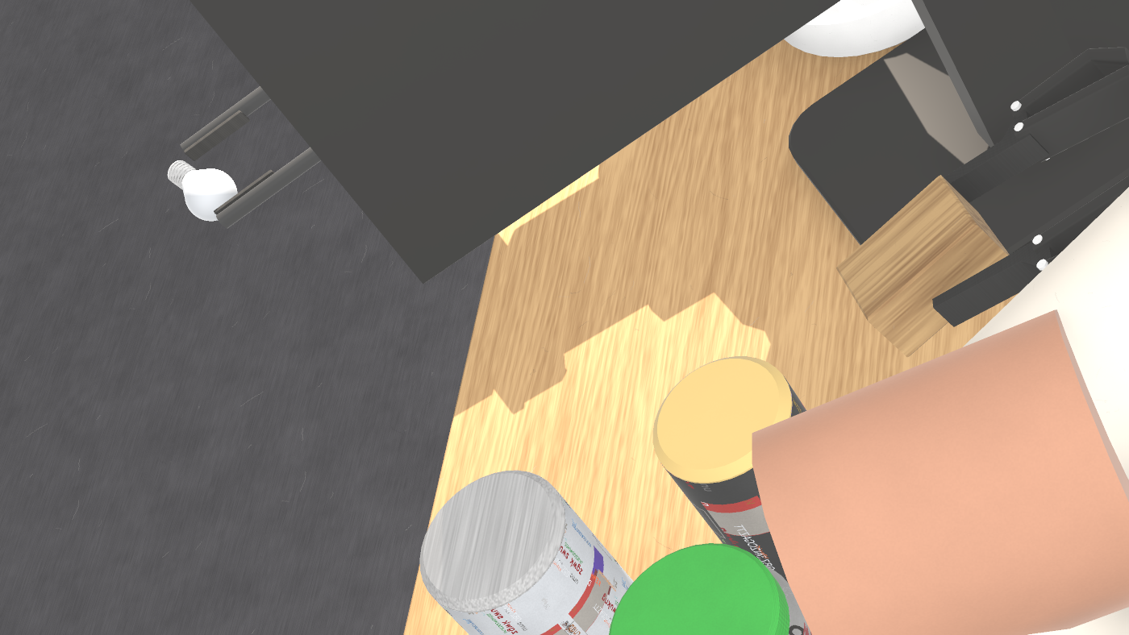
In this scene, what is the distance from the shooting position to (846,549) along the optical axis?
27.91 inches

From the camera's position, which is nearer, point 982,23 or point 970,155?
point 982,23

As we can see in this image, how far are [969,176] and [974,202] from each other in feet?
0.500

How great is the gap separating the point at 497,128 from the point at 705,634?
0.274m

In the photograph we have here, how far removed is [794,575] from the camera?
713 millimetres

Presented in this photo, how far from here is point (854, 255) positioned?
102.4 centimetres

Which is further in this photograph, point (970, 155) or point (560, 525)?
point (970, 155)

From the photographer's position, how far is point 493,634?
1.041 meters

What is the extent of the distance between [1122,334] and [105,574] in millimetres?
2043

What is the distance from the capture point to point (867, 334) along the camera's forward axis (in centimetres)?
115.9

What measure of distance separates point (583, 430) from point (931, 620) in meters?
0.507

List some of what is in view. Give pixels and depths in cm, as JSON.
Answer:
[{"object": "bulb", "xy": [202, 188], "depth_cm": 127.1}]

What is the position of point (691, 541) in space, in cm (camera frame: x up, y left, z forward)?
(-11.0, -6.2, 113.1)

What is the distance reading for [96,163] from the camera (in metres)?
3.116

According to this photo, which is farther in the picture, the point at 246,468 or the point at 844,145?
the point at 246,468

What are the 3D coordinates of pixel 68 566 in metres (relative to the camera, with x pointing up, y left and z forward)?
(-0.289, 0.574, 2.667)

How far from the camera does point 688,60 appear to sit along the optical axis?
109.5cm

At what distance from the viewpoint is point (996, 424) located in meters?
0.701
